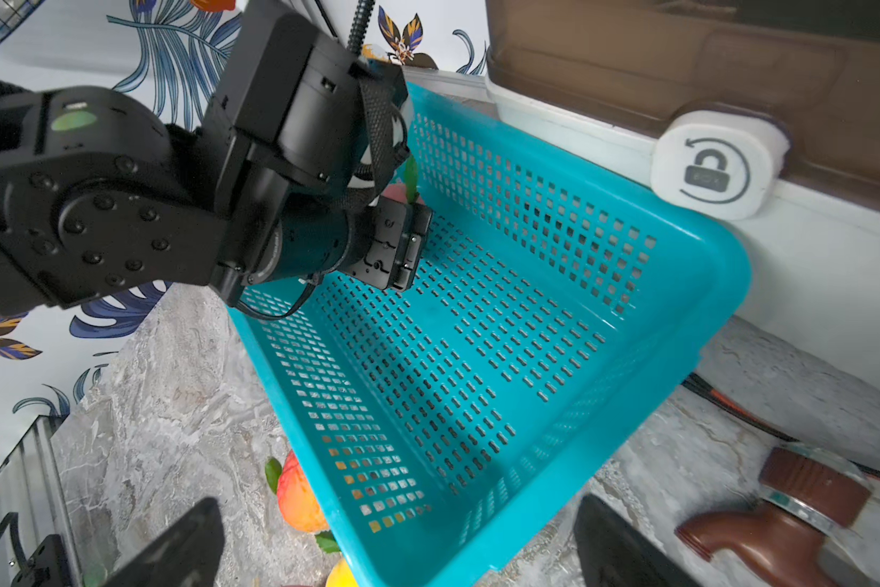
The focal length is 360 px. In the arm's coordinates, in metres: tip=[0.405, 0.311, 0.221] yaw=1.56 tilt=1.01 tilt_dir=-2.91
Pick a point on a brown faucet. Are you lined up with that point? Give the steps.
Brown faucet: pixel (815, 495)
Spot straight below the gripper: (479, 521)
Error right in the image ≈ 0.165 m
Error up in the image ≈ 0.012 m
Image right, in the arm's axes = (cos(yaw), sin(yaw)) = (cos(1.56), sin(1.56)) = (0.011, 1.000)
Image up, in the arm's axes = (-sin(yaw), cos(yaw)) = (-1.000, 0.011)
Move = error right × image right + error up × image up = 0.165 × (0.011, 1.000) + 0.012 × (-1.000, 0.011) = (-0.010, 0.165) m
Goal = tip + move = (0.405, 0.311) + (-0.010, 0.165) = (0.395, 0.476) m
Distance to move = √((-0.010)² + 0.165²) = 0.165 m
Lined up (within 0.02 m)? 0.165 ≥ 0.02, so no
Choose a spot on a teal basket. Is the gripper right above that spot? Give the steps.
Teal basket: pixel (459, 394)
Spot straight below the gripper: (479, 521)
Error right in the image ≈ -0.026 m
Error up in the image ≈ 0.092 m
Image right, in the arm's axes = (cos(yaw), sin(yaw)) = (cos(1.56), sin(1.56)) = (0.011, 1.000)
Image up, in the arm's axes = (-sin(yaw), cos(yaw)) = (-1.000, 0.011)
Move = error right × image right + error up × image up = -0.026 × (0.011, 1.000) + 0.092 × (-1.000, 0.011) = (-0.092, -0.025) m
Goal = tip + move = (0.405, 0.311) + (-0.092, -0.025) = (0.313, 0.286) m
Distance to move = √((-0.092)² + (-0.025)²) = 0.095 m
Lined up (within 0.02 m)? 0.095 ≥ 0.02, so no
